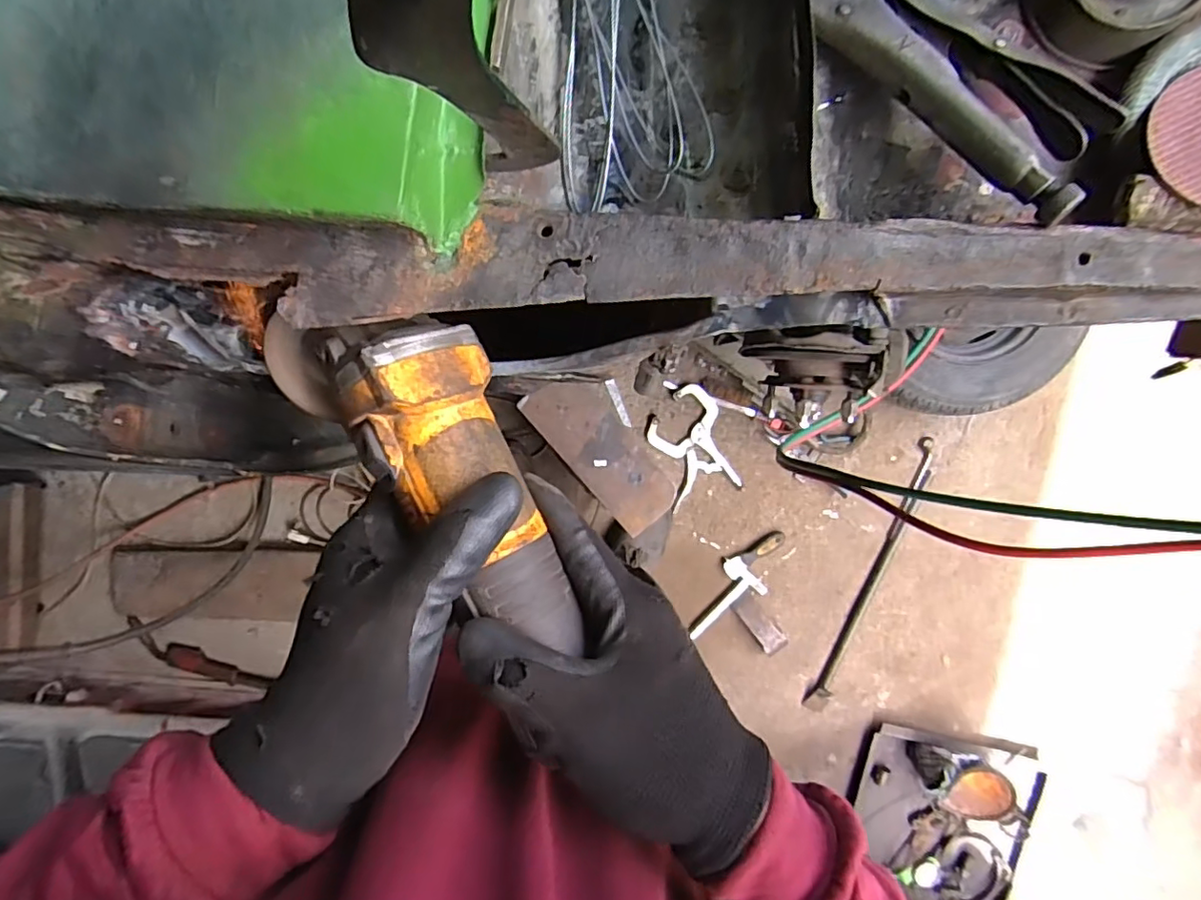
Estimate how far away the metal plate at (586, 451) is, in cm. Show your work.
Edge pixels: (549, 383), (664, 517)
True span ≈ 31.8 cm
Span in pixels = √((664 − 549)² + (517 − 383)²) = 177 px
Focal length ≈ 580 px
Depth = focal length × true span ÷ span in pixels = 580 × 31.8 ÷ 177 = 104.2 cm
